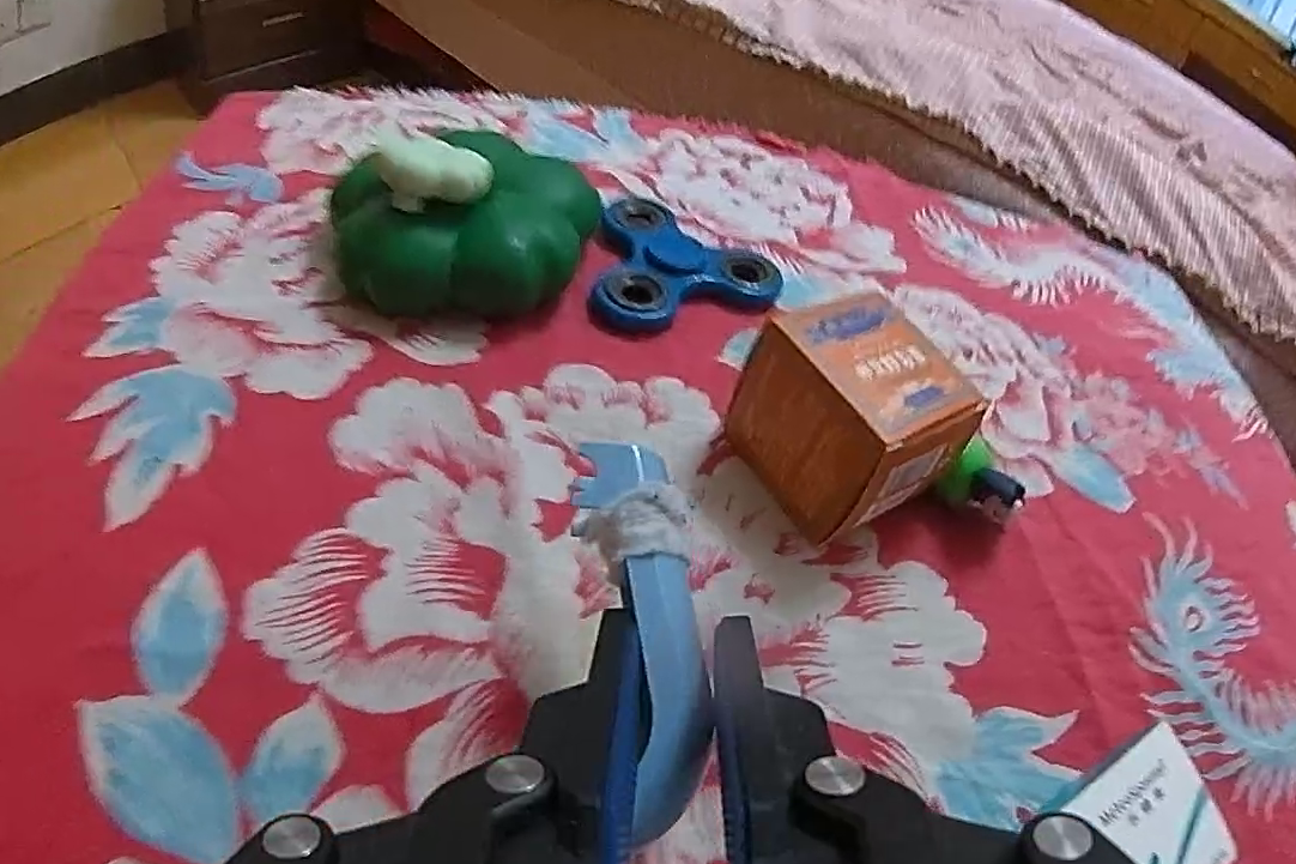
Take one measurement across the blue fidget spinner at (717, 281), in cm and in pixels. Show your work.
Real span ≈ 5.8 cm
Edges: (617, 262), (779, 293)
Apparent span = √((779 - 617)² + (293 - 262)²) = 165 px
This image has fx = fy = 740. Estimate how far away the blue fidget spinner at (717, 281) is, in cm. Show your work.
Depth = focal length × real span / apparent span = 740 × 5.8 / 165 = 26.0 cm
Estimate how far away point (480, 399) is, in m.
0.203
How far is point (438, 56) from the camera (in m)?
1.231
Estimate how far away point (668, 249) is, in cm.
25.4
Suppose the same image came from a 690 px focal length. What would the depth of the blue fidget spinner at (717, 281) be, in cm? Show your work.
Depth = focal length × real span / apparent span = 690 × 5.8 / 165 = 24.3 cm
